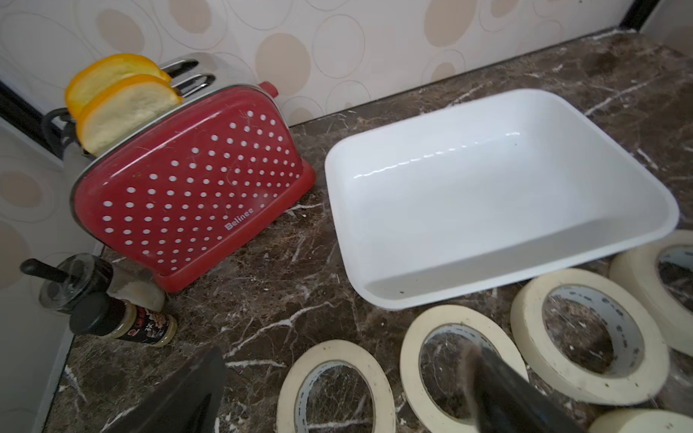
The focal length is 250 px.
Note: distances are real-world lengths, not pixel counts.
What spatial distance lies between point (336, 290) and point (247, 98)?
9.74 inches

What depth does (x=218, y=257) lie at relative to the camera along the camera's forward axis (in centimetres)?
37.1

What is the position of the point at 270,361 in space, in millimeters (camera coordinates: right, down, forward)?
(-92, 165, 309)

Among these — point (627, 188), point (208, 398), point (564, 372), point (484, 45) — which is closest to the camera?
point (208, 398)

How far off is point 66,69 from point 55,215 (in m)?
0.24

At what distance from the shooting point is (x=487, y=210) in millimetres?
364

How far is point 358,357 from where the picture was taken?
264 mm

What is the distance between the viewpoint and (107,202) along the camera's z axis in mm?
252

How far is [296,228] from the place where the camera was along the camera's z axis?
0.40 meters

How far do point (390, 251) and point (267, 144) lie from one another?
0.21 meters

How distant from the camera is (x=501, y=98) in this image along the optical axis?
383 mm

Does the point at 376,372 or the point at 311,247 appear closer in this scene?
the point at 376,372

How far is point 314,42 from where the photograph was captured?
18.66 inches

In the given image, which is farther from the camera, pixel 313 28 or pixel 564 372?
pixel 313 28

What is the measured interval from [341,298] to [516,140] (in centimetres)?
36.9

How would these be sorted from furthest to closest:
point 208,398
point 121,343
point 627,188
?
1. point 121,343
2. point 627,188
3. point 208,398

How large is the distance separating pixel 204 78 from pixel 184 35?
0.668 ft

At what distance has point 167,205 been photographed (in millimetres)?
288

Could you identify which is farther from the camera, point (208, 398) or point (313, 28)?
point (313, 28)

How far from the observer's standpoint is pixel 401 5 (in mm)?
463

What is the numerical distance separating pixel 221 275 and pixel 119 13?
0.40 meters

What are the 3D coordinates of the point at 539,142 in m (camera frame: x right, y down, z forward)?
(0.299, -0.107, 0.395)

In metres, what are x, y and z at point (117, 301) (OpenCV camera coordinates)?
(-0.254, 0.089, 0.281)
